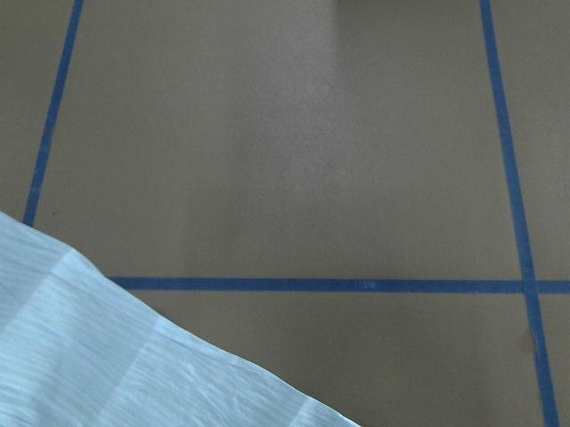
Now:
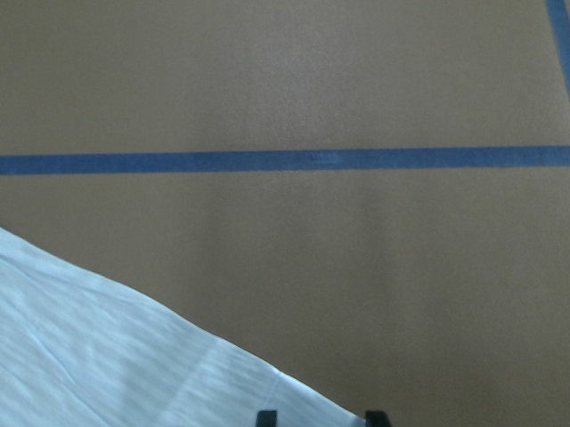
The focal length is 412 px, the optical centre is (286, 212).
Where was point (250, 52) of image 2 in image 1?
[319, 210]
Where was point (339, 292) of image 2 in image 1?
[376, 369]
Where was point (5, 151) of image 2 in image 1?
[173, 275]
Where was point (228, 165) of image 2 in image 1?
[308, 288]
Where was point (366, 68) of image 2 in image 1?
[392, 223]
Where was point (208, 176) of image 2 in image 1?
[297, 294]
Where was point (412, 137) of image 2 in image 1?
[420, 271]
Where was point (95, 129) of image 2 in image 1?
[226, 261]
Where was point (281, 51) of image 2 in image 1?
[339, 209]
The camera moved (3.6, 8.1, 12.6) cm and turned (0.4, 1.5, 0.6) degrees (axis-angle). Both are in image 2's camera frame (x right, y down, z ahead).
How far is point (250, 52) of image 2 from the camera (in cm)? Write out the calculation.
Match in image 1: (319, 210)
Lens distortion: small
Without the rotation = (319, 210) rotated by (-0.4, -1.5, -0.6) degrees = (308, 213)
Disparity in y = 213 - 52 = 161 px
Pixels from centre = 213 - 212 = 1 px
Depth = (focal length * move down - pixels from centre * move ahead) / disparity = (412 * 8.1 - 1 * 12.6) / 161 = (3337.2 - 12.6) / 161 = 3324.6 / 161 = 20.6 cm
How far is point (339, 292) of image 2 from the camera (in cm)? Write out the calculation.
Match in image 1: (376, 369)
Lens distortion: small
Without the rotation = (376, 369) rotated by (-0.4, -1.5, -0.6) degrees = (367, 371)
Disparity in y = 371 - 292 = 79 px
Pixels from centre = 371 - 212 = 159 px
Depth = (focal length * move down - pixels from centre * move ahead) / disparity = (412 * 8.1 - 159 * 12.6) / 79 = (3337.2 - 2003.4) / 79 = 1333.8 / 79 = 16.9 cm
